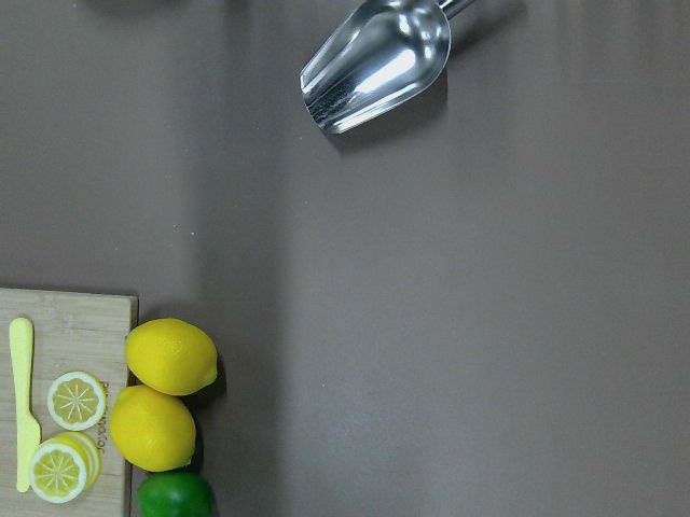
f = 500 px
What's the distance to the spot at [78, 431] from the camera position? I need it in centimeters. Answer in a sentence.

The distance between the lens and the spot at [78, 431] is 50.1cm.

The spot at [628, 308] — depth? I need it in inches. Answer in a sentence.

From the lens, the spot at [628, 308] is about 18.4in away.

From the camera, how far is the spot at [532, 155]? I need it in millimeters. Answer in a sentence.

Measured from the camera, the spot at [532, 155] is 475mm away.

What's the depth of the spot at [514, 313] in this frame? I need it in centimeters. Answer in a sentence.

Along the camera's viewing axis, the spot at [514, 313] is 47.8cm out.

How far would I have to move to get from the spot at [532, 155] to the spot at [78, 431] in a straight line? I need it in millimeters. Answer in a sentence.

Going straight from the spot at [532, 155] to the spot at [78, 431] covers 521mm.

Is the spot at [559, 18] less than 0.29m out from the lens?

No.

